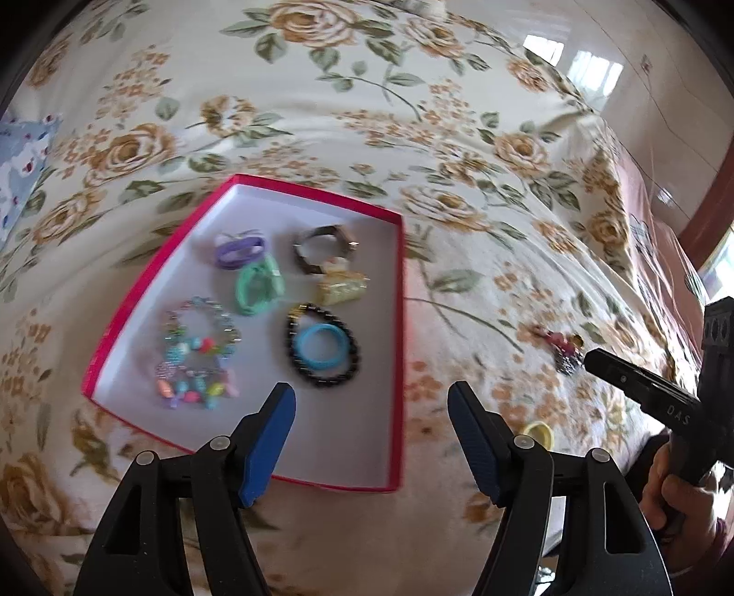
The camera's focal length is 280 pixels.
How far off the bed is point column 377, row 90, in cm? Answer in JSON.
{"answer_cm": 11.2}
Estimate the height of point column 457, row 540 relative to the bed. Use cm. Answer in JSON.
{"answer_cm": 0.0}
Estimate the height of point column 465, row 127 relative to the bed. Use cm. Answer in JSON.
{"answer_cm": 8.0}
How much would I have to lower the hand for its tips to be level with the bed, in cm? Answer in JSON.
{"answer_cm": 6.7}
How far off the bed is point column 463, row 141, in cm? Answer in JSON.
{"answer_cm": 4.6}
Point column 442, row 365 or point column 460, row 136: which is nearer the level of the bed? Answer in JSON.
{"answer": "point column 442, row 365"}
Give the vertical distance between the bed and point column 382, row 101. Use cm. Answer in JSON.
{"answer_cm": 9.1}
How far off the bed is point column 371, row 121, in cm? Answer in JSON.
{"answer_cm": 4.4}
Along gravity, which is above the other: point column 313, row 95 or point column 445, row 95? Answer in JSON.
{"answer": "point column 445, row 95"}
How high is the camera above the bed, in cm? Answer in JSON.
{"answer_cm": 19.0}
